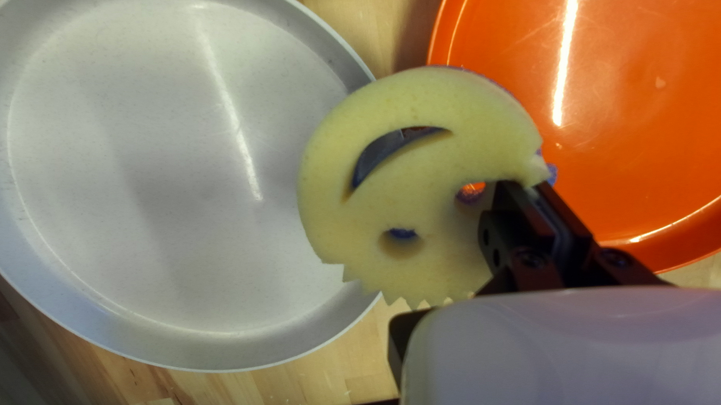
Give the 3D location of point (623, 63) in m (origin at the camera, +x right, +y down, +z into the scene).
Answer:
(0.143, -0.081, 0.217)

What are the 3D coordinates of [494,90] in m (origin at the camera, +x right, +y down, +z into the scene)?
(0.045, -0.041, 0.133)

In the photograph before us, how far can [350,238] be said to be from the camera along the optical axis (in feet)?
0.537

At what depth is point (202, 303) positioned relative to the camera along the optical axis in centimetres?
27.8

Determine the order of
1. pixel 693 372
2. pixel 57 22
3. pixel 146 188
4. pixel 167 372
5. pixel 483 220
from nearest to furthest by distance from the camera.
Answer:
pixel 693 372 < pixel 483 220 < pixel 57 22 < pixel 146 188 < pixel 167 372

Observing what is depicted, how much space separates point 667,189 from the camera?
247 mm

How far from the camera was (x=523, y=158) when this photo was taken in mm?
140

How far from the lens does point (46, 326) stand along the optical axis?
0.937ft

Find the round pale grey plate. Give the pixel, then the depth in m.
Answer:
[165, 188], 0.240 m

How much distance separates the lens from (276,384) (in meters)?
0.318

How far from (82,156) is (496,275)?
23.6 cm

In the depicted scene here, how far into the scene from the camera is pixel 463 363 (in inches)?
2.62

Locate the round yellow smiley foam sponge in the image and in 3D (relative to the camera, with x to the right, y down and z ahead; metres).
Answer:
[420,188], at (0.023, -0.009, 0.150)

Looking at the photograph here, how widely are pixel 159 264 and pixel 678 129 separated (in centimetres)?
33.0

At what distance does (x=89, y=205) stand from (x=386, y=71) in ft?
0.641

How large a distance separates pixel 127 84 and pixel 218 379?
22.5 cm

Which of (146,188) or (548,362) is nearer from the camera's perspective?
(548,362)

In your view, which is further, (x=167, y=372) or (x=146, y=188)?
(x=167, y=372)

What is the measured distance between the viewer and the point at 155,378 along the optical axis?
12.25 inches
